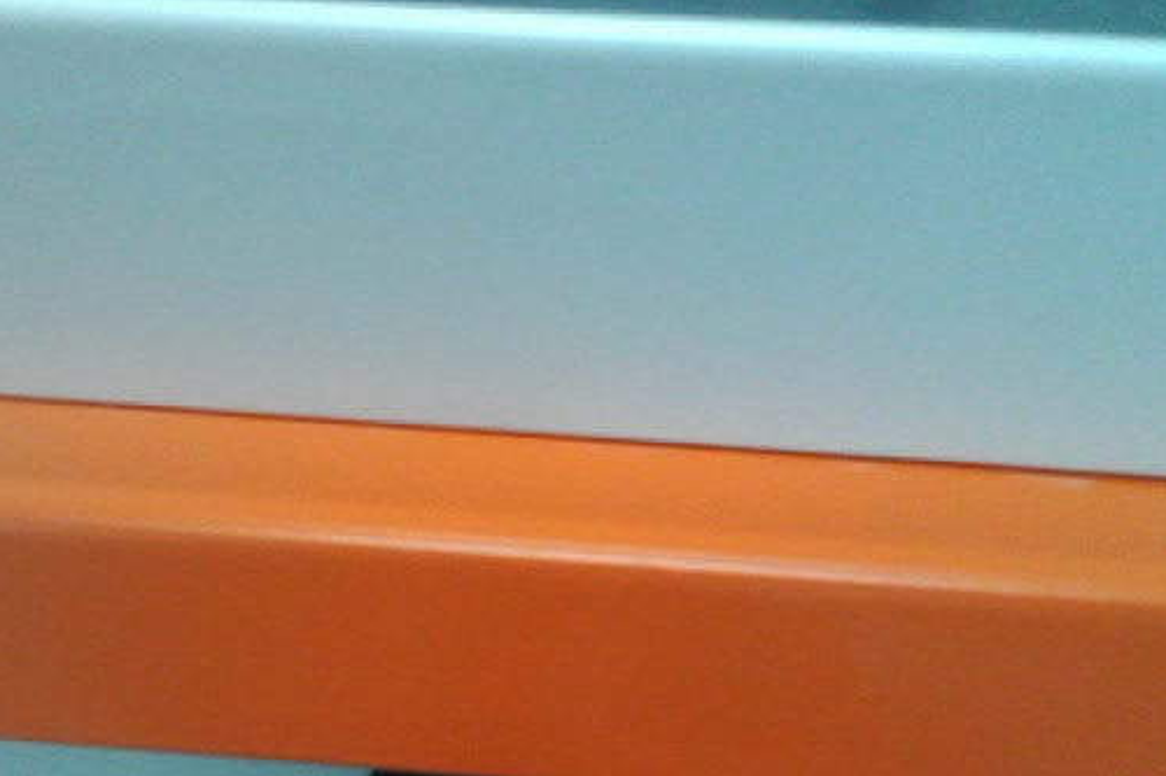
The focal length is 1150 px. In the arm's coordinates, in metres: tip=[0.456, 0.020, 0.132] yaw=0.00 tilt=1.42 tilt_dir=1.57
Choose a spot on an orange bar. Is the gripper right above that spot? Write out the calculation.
Orange bar: pixel (481, 635)
Going straight down, the gripper lands at: (487, 770)
Error right in the picture ≈ -0.002 m
Error up in the picture ≈ -0.017 m (measured in the arm's xy plane; from this camera angle, the point appears above the landing spot)
Picture right, in the arm's axes = (cos(yaw), sin(yaw)) = (cos(0.00), sin(0.00)) = (1.000, 0.000)
Picture up, in the arm's axes = (-sin(yaw), cos(yaw)) = (0.000, 1.000)
Move = error right × picture right + error up × picture up = -0.002 × (1.000, 0.000) + (-0.017) × (0.000, 1.000) = (-0.002, -0.017) m
New position = tip + move = (0.456, 0.020) + (-0.002, -0.017) = (0.454, 0.003) m
Length of the move = √((-0.002)² + (-0.017)²) = 0.017 m
Lined up (within 0.02 m)? 0.017 < 0.02, so yes
